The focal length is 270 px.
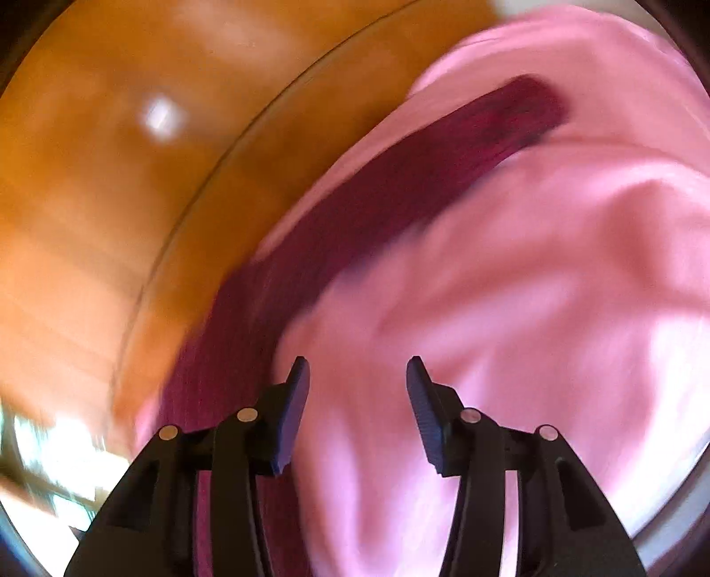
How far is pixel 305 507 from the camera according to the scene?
14.9cm

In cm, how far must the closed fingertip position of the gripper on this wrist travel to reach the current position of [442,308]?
6.5

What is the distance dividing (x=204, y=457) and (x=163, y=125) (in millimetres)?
560

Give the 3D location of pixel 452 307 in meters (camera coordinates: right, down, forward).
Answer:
(0.057, 0.008, 0.155)

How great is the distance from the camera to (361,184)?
0.921 feet

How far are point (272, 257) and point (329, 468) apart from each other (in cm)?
27.9

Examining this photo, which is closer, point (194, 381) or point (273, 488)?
point (273, 488)

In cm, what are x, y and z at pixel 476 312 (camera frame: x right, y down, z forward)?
(6.7, 1.0, 14.2)

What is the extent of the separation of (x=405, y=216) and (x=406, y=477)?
18.8cm

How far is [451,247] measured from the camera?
0.174 m

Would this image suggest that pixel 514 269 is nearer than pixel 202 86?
Yes

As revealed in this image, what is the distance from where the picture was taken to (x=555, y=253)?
12.1cm

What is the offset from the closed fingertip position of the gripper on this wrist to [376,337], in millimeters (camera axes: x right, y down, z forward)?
(12, -6, 54)

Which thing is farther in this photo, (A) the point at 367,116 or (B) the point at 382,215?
(A) the point at 367,116

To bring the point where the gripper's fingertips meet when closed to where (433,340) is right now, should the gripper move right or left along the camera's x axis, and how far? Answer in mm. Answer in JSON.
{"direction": "right", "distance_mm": 43}

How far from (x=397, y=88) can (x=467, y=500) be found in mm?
650

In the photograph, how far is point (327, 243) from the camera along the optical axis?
27.6 centimetres

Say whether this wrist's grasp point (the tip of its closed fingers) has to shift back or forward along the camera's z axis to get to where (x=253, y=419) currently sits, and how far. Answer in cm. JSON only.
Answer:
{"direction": "back", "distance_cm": 5.6}

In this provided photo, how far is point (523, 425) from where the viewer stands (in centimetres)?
9.8

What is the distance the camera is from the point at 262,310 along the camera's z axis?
1.004 feet

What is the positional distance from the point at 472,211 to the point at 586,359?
12.4 centimetres

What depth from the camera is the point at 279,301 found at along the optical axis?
0.947ft

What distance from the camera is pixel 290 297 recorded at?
0.906 feet

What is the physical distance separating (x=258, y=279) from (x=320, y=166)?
314 mm

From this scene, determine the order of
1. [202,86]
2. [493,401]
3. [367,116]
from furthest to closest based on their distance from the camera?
[367,116] > [202,86] > [493,401]

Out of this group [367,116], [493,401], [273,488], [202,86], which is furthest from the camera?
[367,116]

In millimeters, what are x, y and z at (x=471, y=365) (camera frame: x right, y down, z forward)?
(60, 38, 131)
